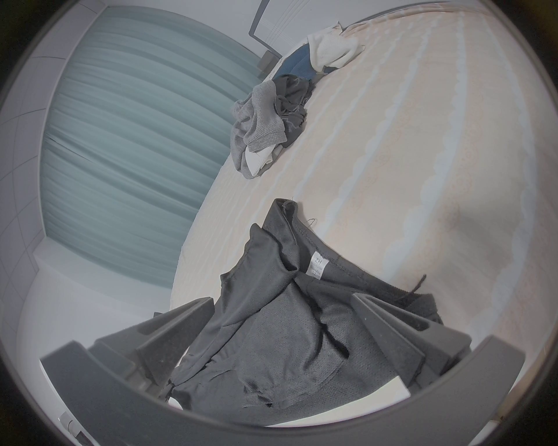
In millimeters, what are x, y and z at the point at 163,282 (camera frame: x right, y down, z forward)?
(-1860, 959, 1975)

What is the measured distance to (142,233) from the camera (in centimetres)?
147.3

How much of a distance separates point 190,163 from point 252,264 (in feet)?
5.04

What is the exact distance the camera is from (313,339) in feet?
0.33

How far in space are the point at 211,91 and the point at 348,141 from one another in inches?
61.23

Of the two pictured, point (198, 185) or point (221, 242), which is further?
point (198, 185)

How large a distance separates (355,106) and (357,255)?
218 millimetres

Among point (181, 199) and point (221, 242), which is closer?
point (221, 242)

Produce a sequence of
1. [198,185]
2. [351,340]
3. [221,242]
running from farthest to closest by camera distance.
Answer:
[198,185] → [221,242] → [351,340]

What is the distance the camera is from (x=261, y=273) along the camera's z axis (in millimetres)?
169

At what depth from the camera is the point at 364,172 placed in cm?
13.6

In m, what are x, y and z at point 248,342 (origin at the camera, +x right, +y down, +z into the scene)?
(-0.036, 0.140, 0.149)

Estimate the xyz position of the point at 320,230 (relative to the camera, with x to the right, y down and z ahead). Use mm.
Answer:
(44, 7, 155)

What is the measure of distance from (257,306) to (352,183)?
0.564 feet

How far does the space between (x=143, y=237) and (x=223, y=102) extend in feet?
5.93

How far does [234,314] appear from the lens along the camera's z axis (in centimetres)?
18.4

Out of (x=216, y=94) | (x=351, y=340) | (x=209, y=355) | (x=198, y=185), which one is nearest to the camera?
(x=351, y=340)

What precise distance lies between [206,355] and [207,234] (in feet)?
1.44

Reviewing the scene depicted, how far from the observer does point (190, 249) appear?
0.85 meters

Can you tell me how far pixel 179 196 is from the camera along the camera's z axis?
56.96 inches

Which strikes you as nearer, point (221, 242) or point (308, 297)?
point (308, 297)

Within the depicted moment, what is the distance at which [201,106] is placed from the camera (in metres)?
1.07

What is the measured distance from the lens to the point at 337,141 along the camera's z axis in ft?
0.60
